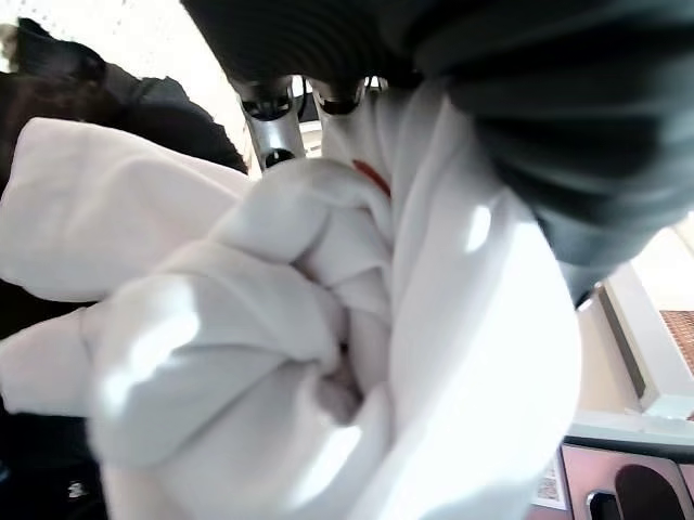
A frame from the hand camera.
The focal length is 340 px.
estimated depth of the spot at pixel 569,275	0.073 metres
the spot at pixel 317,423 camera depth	0.072 metres
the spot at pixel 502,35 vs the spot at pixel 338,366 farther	The spot at pixel 338,366
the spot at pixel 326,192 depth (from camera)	0.080 metres
